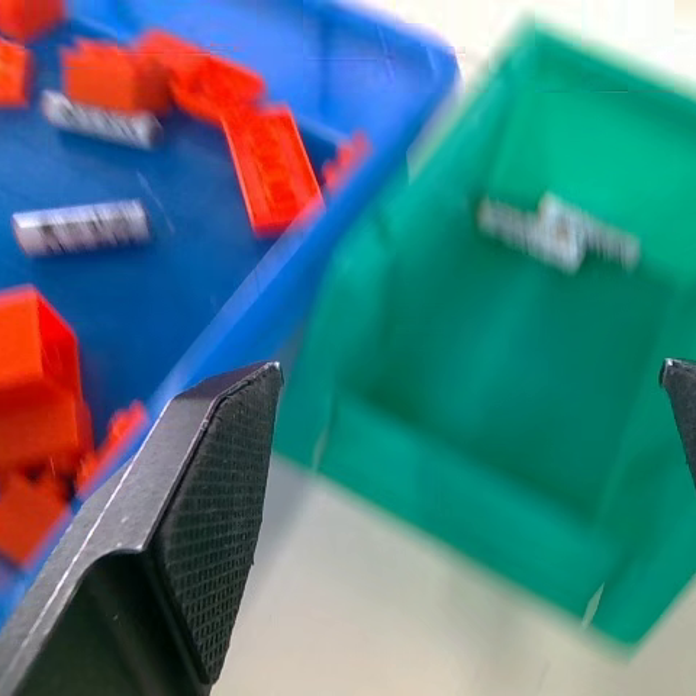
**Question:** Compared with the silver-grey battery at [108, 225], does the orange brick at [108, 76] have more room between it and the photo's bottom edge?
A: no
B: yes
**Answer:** B

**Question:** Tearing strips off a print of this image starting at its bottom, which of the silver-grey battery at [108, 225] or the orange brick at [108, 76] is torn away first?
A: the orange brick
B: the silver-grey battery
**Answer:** B

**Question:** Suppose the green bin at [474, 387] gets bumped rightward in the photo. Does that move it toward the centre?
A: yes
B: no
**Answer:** B

